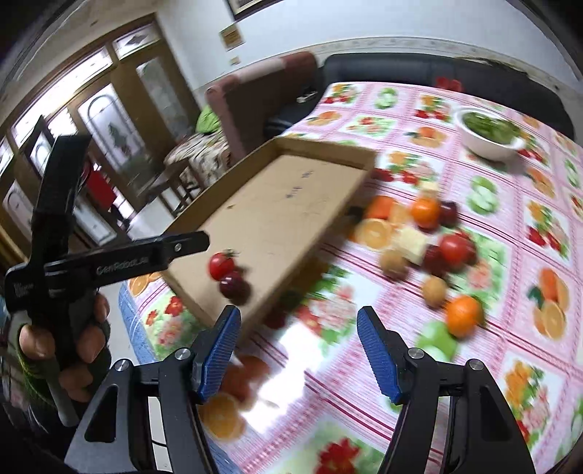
Relative to the camera, the surface at (321,403) sits at a depth of 0.15 m.
By my estimate, the surface at (231,147) is 1.39 m from the camera.
Relative to the camera, the surface at (192,82) is deeper than the surface at (141,314) by 2.02 m.
The distance between the lens and the surface at (474,297) is 0.16 m.
The z-distance from the camera to the surface at (243,274) is 0.25 m.
